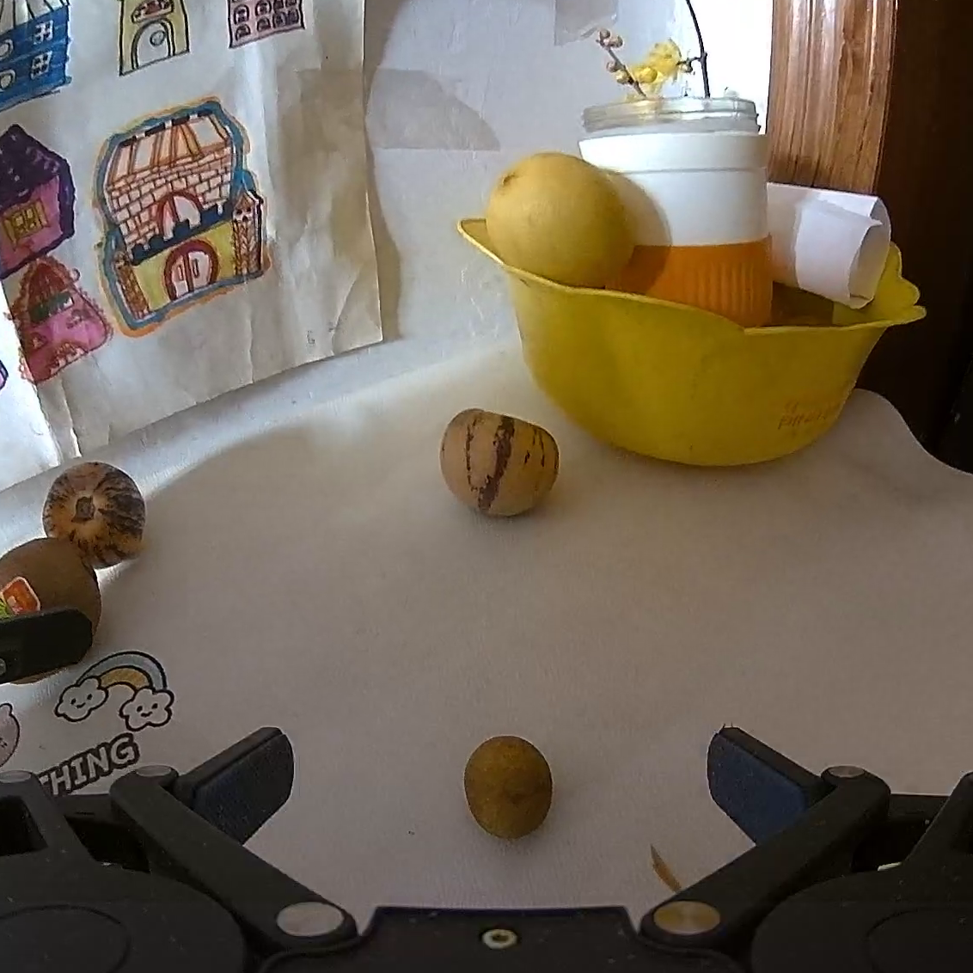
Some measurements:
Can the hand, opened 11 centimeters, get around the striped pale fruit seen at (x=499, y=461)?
Yes.
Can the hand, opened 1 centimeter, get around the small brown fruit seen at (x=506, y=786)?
No.
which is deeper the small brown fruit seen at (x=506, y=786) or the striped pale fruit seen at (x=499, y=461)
The striped pale fruit.
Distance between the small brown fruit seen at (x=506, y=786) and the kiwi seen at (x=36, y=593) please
18.8 centimeters.
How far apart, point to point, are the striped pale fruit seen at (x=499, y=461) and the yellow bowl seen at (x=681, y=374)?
7.8 centimeters.
